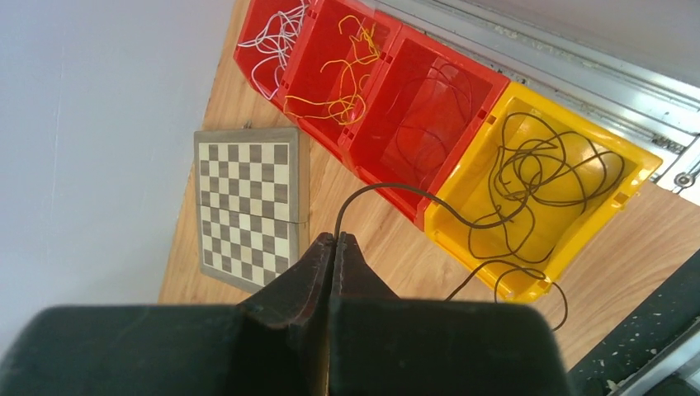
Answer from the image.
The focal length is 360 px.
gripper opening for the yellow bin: 4.6 in
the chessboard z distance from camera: 23.4 in
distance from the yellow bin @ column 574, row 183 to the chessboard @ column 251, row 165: 18.1 in
